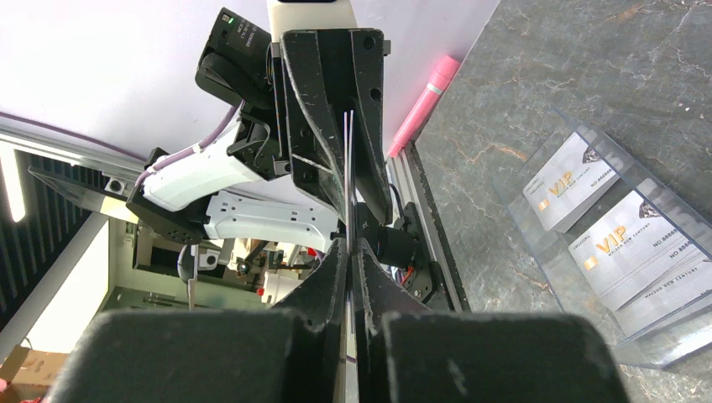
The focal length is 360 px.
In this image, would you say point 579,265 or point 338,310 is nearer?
point 338,310

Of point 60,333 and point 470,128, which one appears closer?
point 470,128

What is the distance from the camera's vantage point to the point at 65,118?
2.489ft

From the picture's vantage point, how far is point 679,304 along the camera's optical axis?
0.249 m

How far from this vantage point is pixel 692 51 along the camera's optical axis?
0.287 metres

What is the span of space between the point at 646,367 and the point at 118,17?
0.858 metres

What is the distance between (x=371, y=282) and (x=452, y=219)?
47.1 centimetres

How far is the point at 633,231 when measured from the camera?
282 mm

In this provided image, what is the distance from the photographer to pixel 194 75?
710 mm

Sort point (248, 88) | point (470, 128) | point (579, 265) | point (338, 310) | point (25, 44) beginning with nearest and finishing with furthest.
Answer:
point (338, 310) → point (248, 88) → point (579, 265) → point (470, 128) → point (25, 44)

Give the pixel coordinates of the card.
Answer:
[348, 168]

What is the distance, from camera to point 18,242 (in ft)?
10.593

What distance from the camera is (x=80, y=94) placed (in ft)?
2.379

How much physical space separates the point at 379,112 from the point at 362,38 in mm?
47

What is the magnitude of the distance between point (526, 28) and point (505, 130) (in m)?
0.150

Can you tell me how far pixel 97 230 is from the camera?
4245mm

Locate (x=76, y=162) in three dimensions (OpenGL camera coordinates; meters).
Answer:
(-0.614, 0.090, -0.794)

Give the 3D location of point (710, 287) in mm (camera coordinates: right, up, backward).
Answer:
(234, -56, -237)
